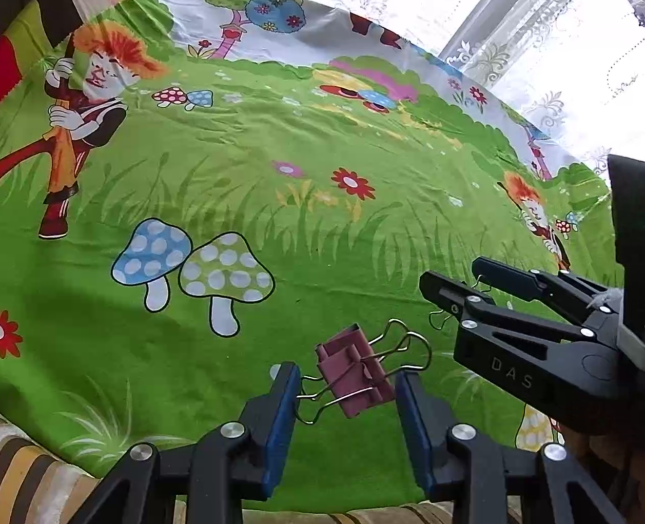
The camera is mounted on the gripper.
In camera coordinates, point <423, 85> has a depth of 45 centimeters.
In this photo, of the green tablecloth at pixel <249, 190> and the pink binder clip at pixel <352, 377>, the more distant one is the green tablecloth.
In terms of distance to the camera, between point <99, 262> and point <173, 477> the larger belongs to point <99, 262>.
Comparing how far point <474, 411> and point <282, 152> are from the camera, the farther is point <282, 152>.
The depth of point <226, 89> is 29 centimeters.
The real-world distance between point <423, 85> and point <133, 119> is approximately 44 centimeters.
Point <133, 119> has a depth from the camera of 23 centimeters.
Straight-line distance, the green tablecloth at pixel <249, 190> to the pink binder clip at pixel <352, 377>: 17 centimeters.
